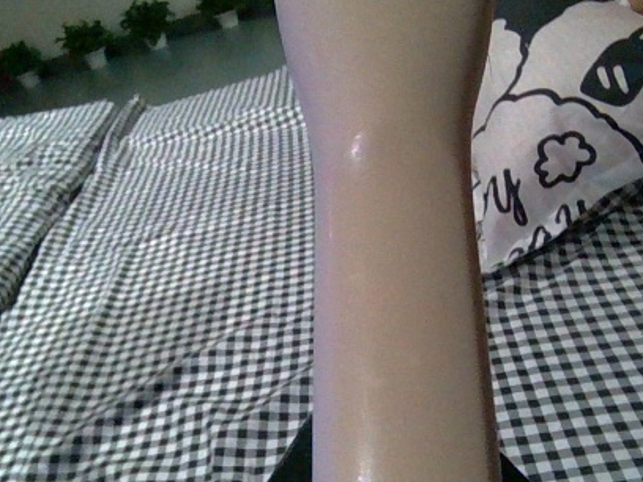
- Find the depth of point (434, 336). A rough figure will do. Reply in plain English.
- Looking through the camera, point (434, 336) is about 79 mm away.
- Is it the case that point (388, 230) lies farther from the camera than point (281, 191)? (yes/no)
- No
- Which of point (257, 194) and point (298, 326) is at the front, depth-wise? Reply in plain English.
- Between point (257, 194) and point (298, 326), the one closer to the camera is point (298, 326).
